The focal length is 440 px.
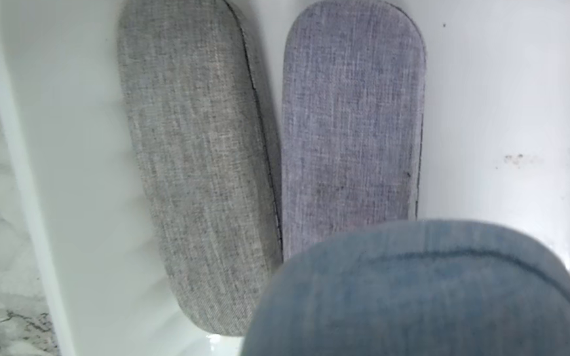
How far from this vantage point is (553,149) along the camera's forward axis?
17.9 cm

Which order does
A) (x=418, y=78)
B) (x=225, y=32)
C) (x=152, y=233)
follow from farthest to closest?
(x=152, y=233), (x=225, y=32), (x=418, y=78)

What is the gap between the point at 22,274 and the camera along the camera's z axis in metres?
0.327

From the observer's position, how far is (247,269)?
21.9 cm

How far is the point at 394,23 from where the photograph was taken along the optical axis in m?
0.158

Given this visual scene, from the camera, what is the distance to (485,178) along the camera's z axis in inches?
7.68

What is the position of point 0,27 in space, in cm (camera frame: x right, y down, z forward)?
(-9.3, -5.0, 18.2)

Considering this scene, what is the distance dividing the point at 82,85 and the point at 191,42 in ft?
0.159

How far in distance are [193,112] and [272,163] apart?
3.9 centimetres

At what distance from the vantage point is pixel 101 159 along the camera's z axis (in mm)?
218

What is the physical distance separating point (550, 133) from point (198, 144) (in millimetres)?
157

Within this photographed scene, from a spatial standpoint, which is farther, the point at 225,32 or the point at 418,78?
the point at 225,32

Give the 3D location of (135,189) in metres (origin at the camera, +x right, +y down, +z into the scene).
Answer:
(-0.065, 0.004, 0.232)

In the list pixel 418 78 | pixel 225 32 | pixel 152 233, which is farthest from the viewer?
pixel 152 233

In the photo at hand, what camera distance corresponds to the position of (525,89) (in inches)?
6.92

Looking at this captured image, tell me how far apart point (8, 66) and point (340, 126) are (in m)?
0.118

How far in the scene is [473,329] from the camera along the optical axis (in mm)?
63

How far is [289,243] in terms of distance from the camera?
0.205 metres

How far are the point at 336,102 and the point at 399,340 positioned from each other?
119 mm

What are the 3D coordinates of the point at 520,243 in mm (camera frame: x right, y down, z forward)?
(37, 10, 63)

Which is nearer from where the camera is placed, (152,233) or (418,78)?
(418,78)

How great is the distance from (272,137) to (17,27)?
0.096 m
